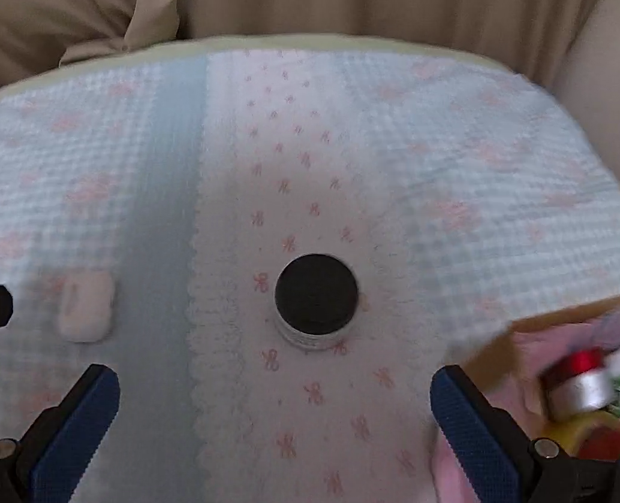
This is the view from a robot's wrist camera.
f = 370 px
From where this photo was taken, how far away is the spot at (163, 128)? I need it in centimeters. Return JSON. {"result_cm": 37.4}
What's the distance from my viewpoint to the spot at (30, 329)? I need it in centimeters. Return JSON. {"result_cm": 22.5}
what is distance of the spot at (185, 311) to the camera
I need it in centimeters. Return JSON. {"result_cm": 25.3}
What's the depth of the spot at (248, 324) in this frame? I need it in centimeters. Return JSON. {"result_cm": 25.2}
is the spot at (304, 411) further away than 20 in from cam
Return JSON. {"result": false}
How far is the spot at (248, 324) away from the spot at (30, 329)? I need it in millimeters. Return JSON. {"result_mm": 179}
